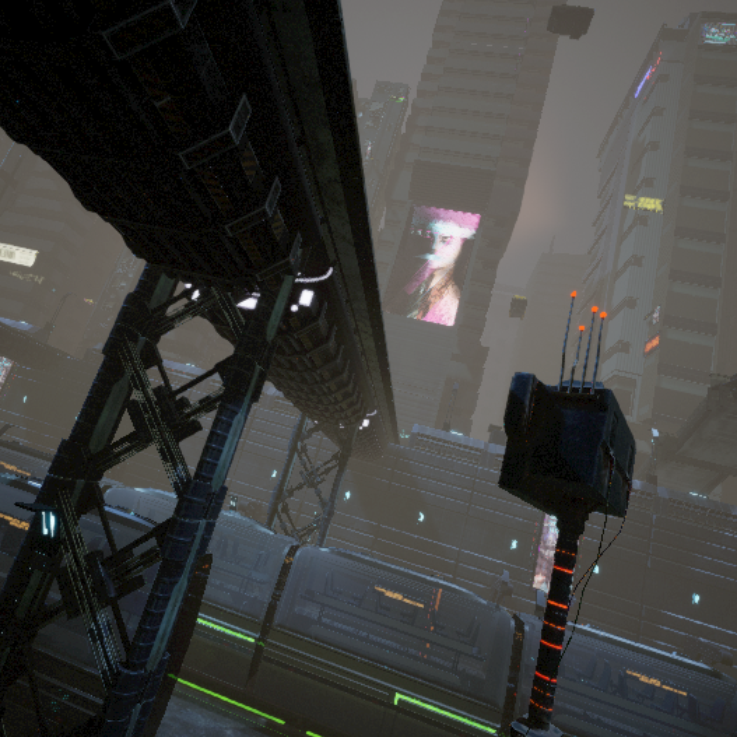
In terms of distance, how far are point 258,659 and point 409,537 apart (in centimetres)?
1779

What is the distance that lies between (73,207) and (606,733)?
7343 centimetres

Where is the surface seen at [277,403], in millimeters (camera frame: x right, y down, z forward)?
(-7594, 2975, 36877)

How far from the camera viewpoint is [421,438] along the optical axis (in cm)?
3471

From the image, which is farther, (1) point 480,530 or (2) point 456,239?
(2) point 456,239

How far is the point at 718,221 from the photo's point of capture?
5640 centimetres

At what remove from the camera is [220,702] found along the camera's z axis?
50.2ft

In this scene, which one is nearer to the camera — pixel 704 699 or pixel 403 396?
pixel 704 699

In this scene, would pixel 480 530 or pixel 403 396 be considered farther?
pixel 403 396

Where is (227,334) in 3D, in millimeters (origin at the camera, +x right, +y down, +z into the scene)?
(-3618, -836, 11343)

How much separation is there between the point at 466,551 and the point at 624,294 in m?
42.8

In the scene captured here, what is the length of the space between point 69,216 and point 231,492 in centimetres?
4980

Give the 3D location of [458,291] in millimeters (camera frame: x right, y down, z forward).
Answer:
(13881, -11850, 70937)

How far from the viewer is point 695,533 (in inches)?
1207

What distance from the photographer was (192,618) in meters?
11.5

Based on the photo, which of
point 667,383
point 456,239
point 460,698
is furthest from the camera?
point 456,239

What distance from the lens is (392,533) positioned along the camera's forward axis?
106 ft

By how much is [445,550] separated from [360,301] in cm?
2516

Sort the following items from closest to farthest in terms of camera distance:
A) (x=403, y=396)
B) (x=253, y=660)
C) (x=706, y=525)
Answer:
1. (x=253, y=660)
2. (x=706, y=525)
3. (x=403, y=396)

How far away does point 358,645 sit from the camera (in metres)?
15.0

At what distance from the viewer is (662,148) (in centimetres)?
6337

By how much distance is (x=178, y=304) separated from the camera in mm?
51038

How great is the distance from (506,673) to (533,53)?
7484cm
